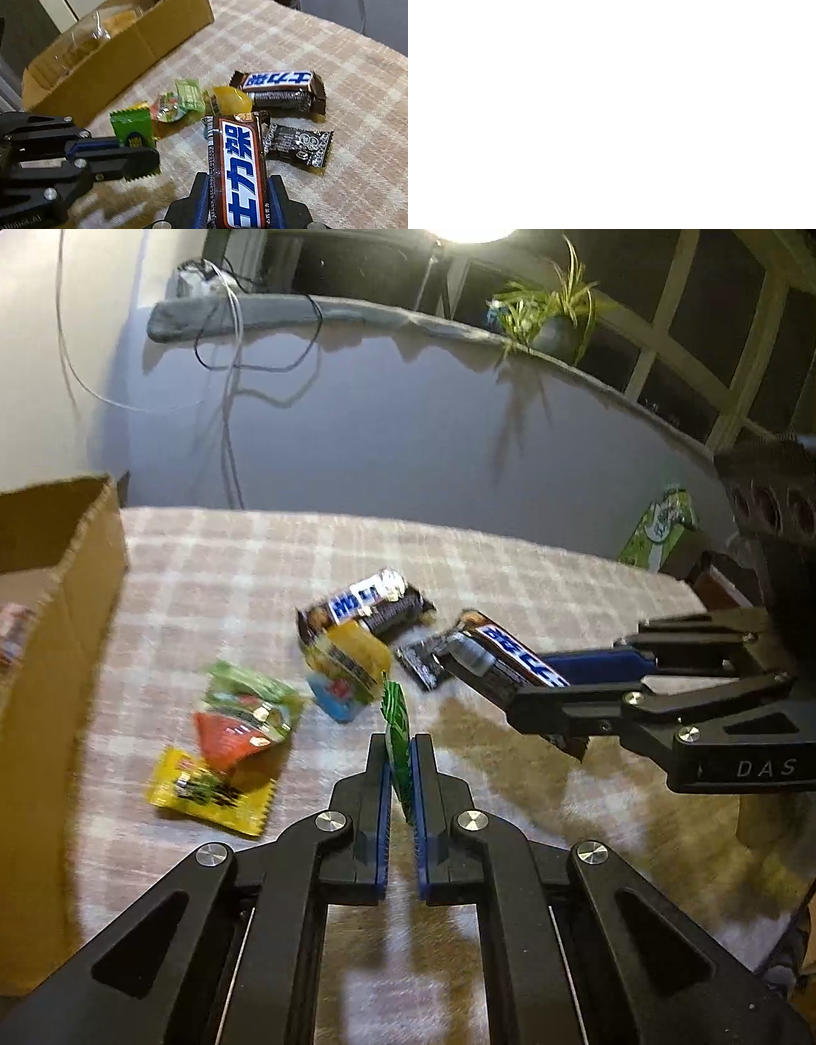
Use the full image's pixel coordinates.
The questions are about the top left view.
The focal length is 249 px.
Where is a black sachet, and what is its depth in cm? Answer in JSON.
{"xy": [300, 146], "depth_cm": 16.2}
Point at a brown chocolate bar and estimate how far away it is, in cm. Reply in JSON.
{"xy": [239, 176], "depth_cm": 11.2}
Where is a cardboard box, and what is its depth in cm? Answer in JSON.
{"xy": [138, 50], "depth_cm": 24.9}
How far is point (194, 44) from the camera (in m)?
0.283
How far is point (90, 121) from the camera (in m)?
0.246
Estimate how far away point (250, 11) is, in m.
0.298
